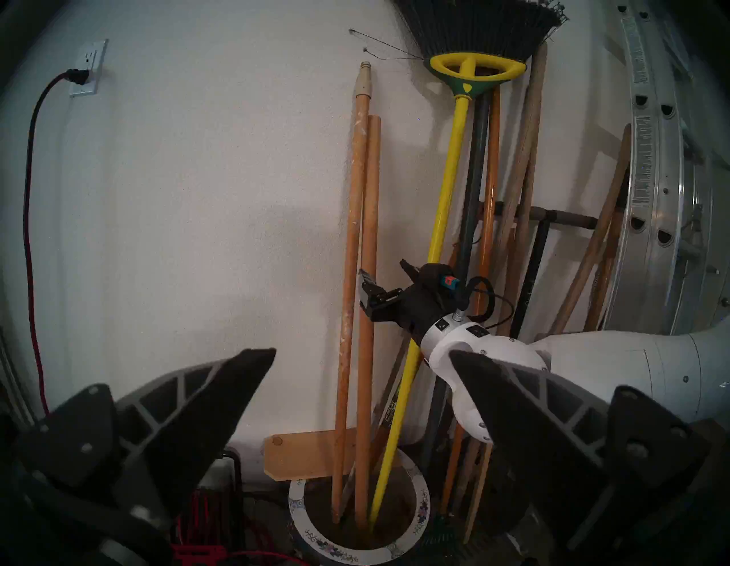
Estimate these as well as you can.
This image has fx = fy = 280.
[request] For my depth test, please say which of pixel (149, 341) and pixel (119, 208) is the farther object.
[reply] Pixel (149, 341).
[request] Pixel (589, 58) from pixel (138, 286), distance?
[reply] 128.3 centimetres.
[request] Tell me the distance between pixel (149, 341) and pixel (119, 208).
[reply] 29.7 centimetres.
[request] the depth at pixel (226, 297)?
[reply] 58.0 centimetres.
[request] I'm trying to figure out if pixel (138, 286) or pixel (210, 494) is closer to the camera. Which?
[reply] Pixel (138, 286).
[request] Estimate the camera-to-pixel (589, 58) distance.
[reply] 58.4 centimetres.
